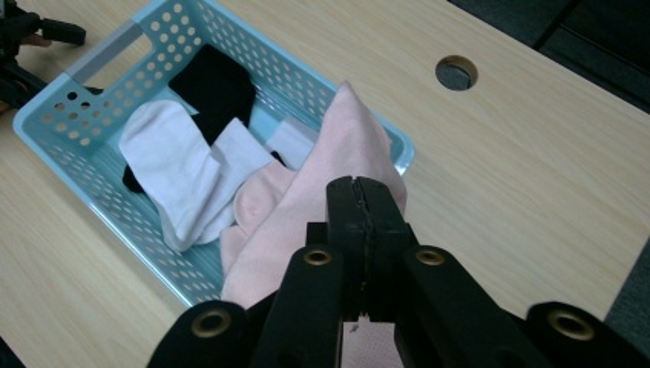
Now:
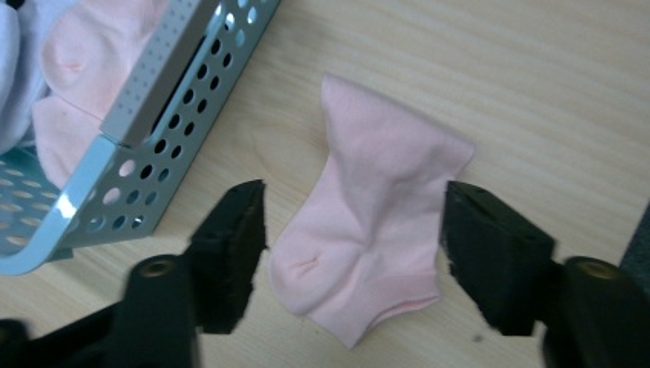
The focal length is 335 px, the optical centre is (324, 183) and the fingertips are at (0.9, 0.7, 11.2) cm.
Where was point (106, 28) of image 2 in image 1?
[274, 189]
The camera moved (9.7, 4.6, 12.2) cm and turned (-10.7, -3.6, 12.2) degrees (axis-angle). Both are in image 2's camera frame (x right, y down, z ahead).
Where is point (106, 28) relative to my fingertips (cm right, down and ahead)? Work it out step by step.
In image 1: (274, 189)
Lens distortion: small
Without the rotation = (274, 189) rotated by (10.7, 3.6, -12.2) degrees = (291, 135)
Disparity in x = 291 - 106 = 185 px
Pixels from centre = 291 - 324 = -33 px
Depth = (focal length * move right - pixels from centre * move ahead) / disparity = (335 * 9.7 - (-33) * 12.2) / 185 = (3249.5 - (-402.6)) / 185 = 3652.1 / 185 = 19.7 cm
Right of the camera: about -13.0 cm
Down from the camera: about -9.3 cm
Offset = (right, down, depth) - fingertips = (-13.0, -9.3, 19.7) - (0.9, 0.7, 11.2) = (-13.9, -10.0, 8.5) cm
Between the fingers? no
